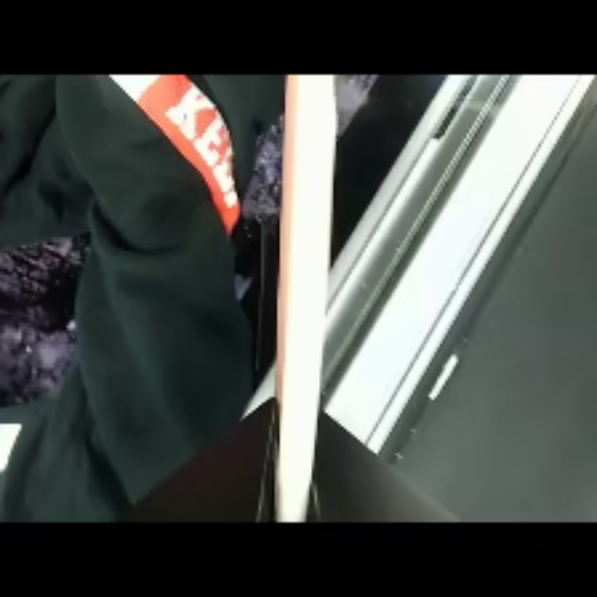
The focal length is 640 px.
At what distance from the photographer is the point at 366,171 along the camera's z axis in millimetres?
414

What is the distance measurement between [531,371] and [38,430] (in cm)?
27.2

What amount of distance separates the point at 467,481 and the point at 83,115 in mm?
265

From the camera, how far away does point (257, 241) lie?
378 mm

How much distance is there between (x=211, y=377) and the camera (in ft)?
1.139

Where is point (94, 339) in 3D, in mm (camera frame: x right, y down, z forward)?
(-96, 16, 335)

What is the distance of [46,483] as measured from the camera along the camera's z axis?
34.9 centimetres

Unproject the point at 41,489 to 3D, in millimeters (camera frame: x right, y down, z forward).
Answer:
(-130, 99, 351)

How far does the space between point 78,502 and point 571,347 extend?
10.83 inches

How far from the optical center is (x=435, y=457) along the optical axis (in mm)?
335

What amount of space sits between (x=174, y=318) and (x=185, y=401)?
0.045 m

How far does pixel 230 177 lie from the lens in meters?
0.347

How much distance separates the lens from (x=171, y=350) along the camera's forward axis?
1.101 feet

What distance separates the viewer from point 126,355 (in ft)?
1.097

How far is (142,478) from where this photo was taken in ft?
1.108

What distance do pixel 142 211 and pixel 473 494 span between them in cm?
22.2

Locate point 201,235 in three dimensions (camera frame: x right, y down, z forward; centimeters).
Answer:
(-4.0, -3.8, 33.6)

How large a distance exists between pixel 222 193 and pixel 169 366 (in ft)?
0.318
